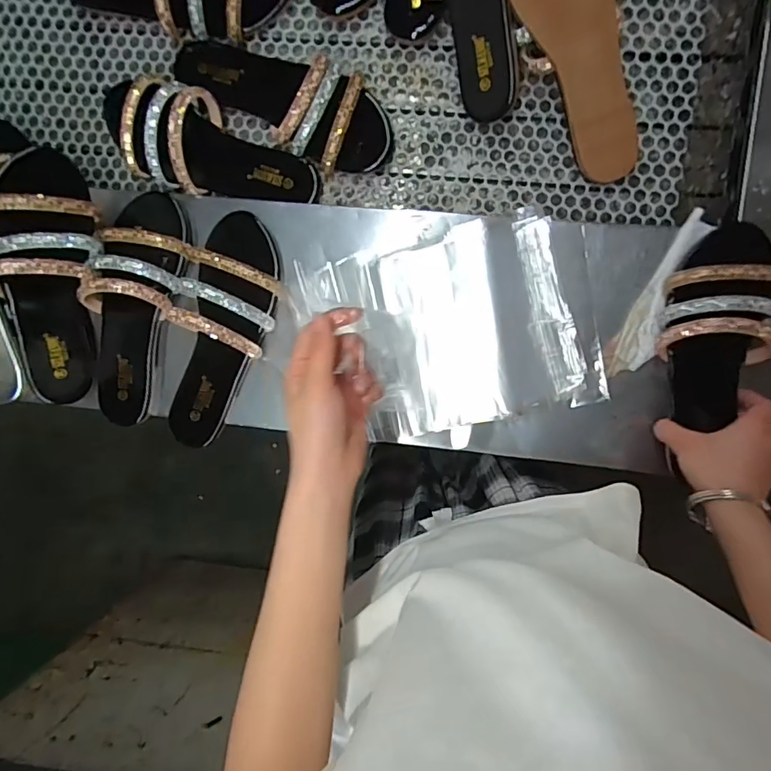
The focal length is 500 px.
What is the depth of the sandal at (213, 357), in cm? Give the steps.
Edges: (253, 213), (204, 447)
Physical span ≈ 24.2 cm
Span in pixels = sqrt((253 - 204)^2 + (447 - 213)^2) = 239 px
Distance = focal length * physical span / span in pixels = 500 * 24.2 / 239 = 50.6 cm
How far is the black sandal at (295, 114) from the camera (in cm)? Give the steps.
Edges: (188, 42), (388, 159)
Physical span ≈ 23.8 cm
Span in pixels = sqrt((388 - 188)^2 + (159 - 42)^2) = 232 px
Distance = focal length * physical span / span in pixels = 500 * 23.8 / 232 = 51.3 cm
